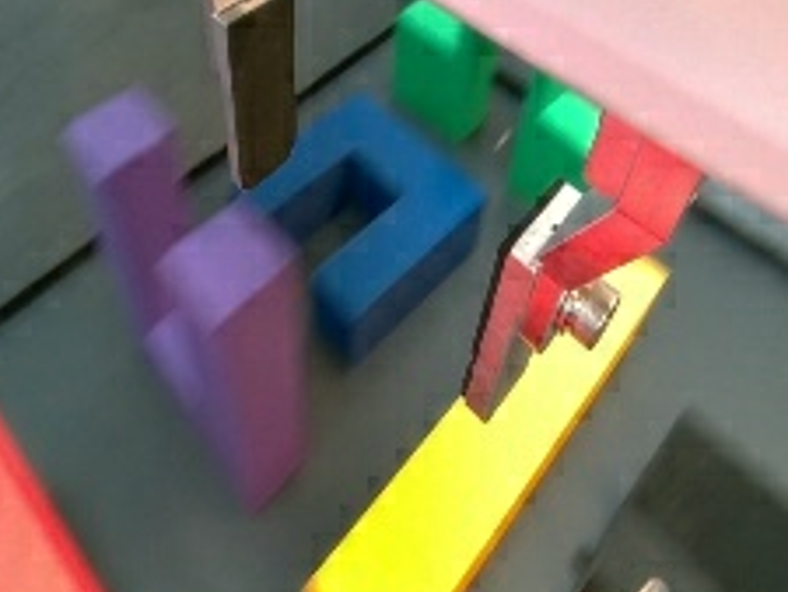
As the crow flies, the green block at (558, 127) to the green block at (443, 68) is 8.1 centimetres.
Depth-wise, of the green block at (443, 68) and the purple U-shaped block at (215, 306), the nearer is the purple U-shaped block.
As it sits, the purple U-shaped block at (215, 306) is 9.9 centimetres tall.
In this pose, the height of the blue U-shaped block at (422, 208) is 3.0 centimetres.
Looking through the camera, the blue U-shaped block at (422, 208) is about 28.9 centimetres away.
